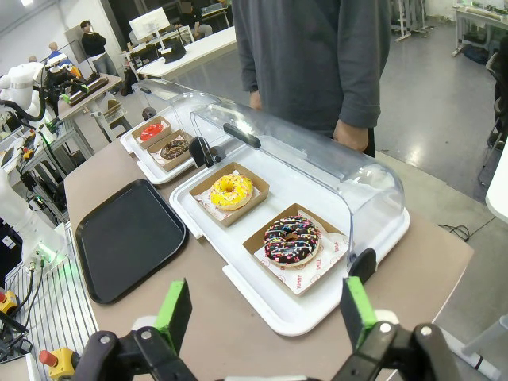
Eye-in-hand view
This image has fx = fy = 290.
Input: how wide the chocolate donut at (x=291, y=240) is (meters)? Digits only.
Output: 0.088
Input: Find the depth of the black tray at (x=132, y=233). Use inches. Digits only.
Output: 25.0
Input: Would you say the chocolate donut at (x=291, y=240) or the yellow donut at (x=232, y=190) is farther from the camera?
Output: yellow donut
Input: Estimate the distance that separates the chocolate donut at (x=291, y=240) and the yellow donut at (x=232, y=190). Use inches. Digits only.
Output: 7.9
